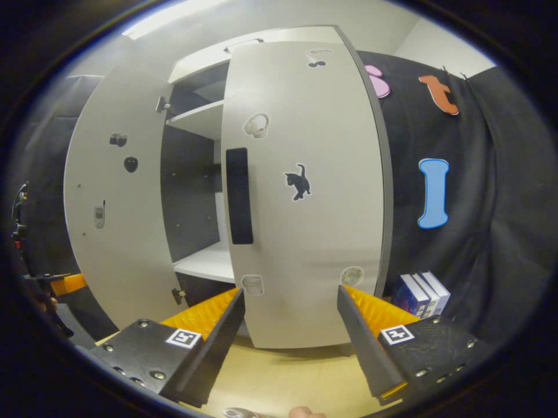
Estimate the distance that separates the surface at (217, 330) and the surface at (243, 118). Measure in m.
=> My estimate is 0.342 m.
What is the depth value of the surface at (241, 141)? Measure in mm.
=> Roughly 298 mm from the viewpoint.
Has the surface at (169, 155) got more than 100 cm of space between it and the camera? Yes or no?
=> No.
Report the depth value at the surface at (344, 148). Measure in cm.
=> Roughly 27.9 cm from the viewpoint.
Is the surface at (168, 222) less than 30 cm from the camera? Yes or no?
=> No.
